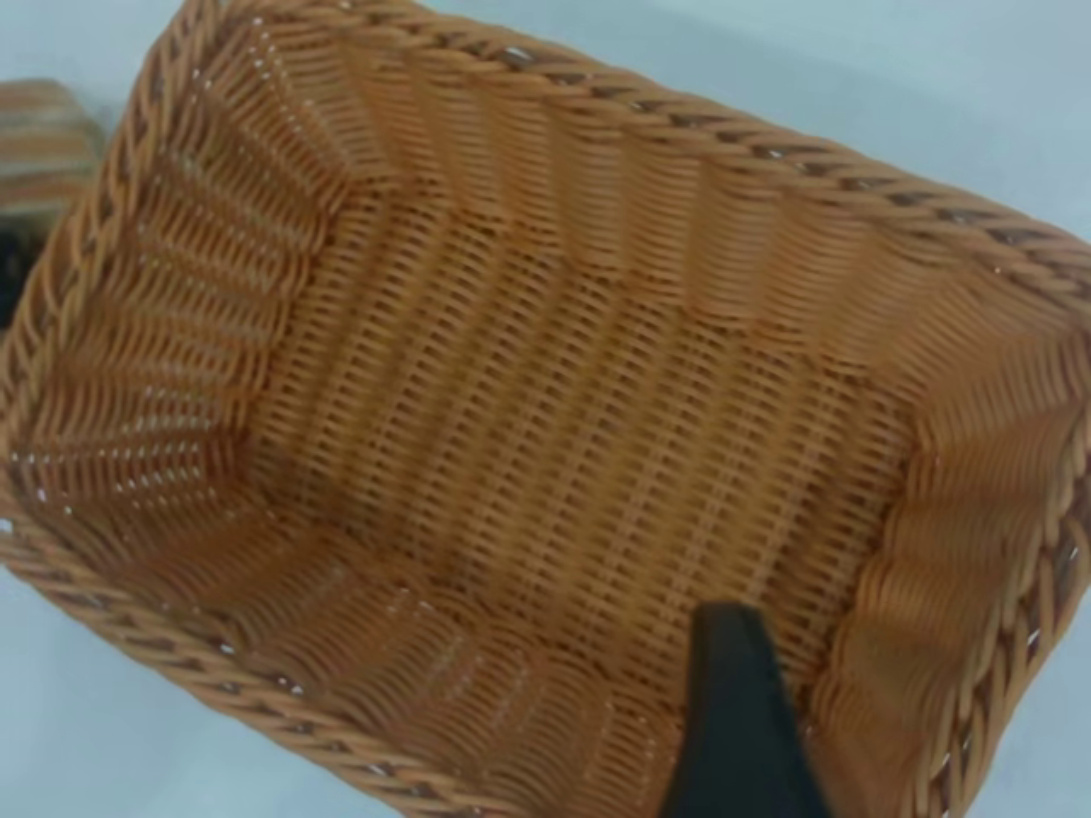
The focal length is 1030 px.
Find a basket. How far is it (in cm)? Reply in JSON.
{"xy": [445, 350], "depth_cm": 36.9}
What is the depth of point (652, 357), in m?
0.356
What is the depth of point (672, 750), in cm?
32.3
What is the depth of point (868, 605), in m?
0.320
